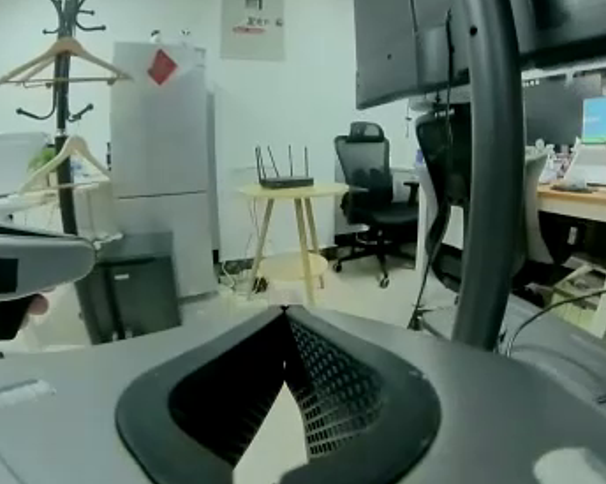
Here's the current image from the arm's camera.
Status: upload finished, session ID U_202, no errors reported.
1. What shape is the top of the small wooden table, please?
The top of the small wooden table is round.
2. What's the depth of the posts near [494, 83] in this frame? Reply in plain English.
Along the camera's viewing axis, the posts near [494, 83] are 7.1 inches out.
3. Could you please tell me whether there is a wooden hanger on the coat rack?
Yes, there is a wooden hanger on the coat rack.
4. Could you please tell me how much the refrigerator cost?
I can't tell its price from the photo.
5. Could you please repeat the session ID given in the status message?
The session ID is U_202.
